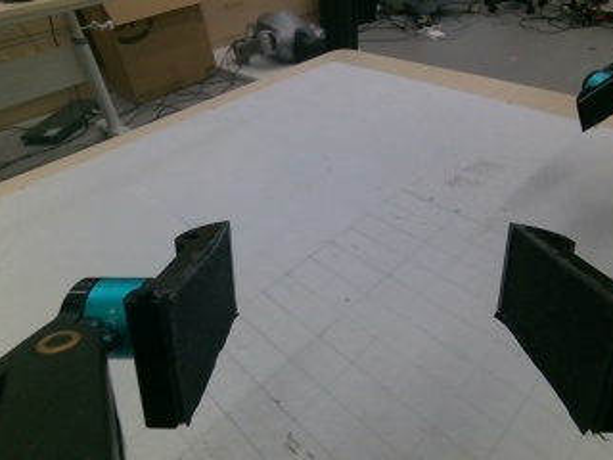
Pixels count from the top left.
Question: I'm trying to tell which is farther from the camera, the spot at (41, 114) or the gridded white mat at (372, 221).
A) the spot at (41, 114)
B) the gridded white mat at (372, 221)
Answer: A)

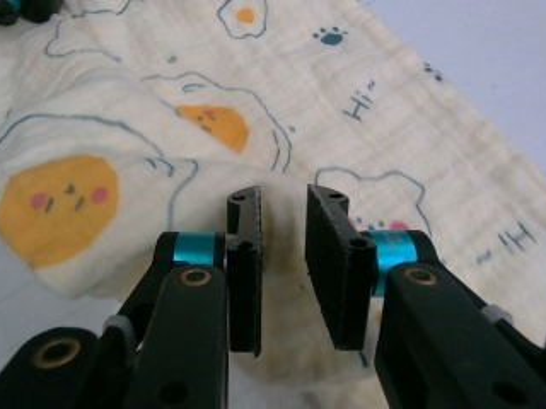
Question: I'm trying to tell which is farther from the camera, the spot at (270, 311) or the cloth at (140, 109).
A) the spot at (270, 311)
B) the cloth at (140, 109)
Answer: B)

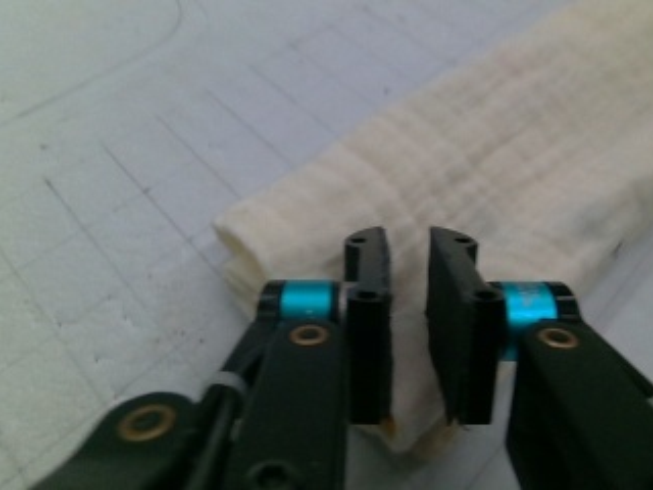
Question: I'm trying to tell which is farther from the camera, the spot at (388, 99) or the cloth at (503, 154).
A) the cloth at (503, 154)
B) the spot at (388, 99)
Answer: B)

